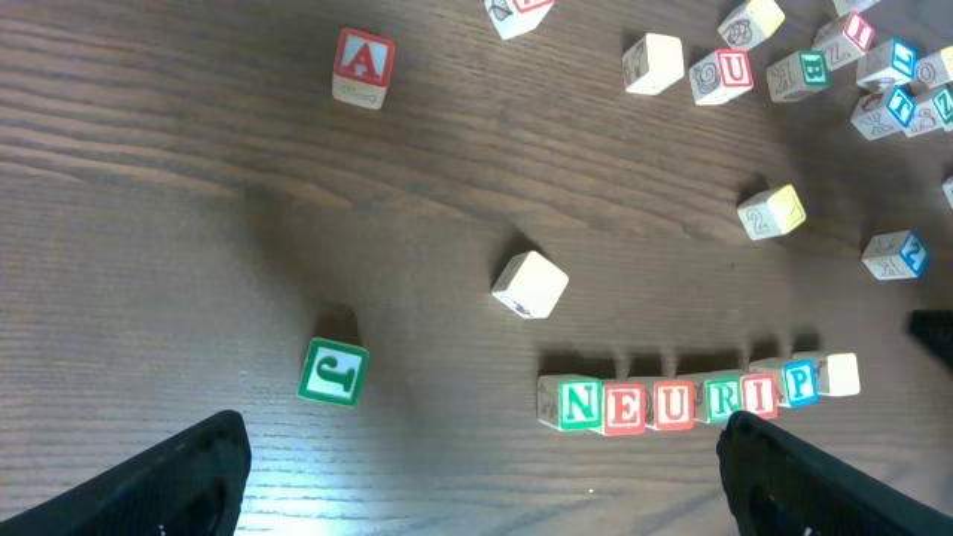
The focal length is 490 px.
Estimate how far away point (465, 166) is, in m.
0.315
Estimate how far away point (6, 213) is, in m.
0.237
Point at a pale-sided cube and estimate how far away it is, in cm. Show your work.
Pixel: (652, 60)
Opposite edges: (623, 64), (684, 64)
Apparent size = 684 - 623 = 61 px
True size: about 4.2 cm
Distance from the camera = focal length * true size / apparent size = 490 * 4.2 / 61 = 33.7 cm
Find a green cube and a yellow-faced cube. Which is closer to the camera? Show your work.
Green cube: at (335, 365), depth: about 24.8 cm
Yellow-faced cube: at (772, 213), depth: about 35.6 cm
Compare the depths: 24.8 < 35.6
Closer to the camera: green cube
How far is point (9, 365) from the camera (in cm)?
23.0
